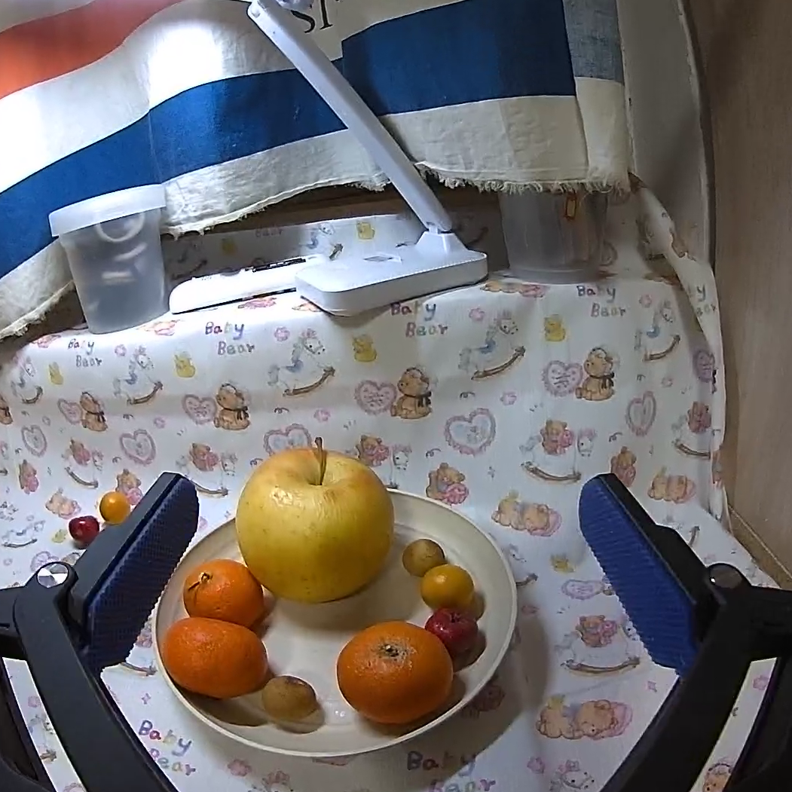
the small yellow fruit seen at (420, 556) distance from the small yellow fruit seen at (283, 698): 0.115 m
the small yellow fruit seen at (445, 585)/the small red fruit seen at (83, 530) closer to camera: the small yellow fruit
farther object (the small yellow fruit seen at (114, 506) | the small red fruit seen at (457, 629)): the small yellow fruit
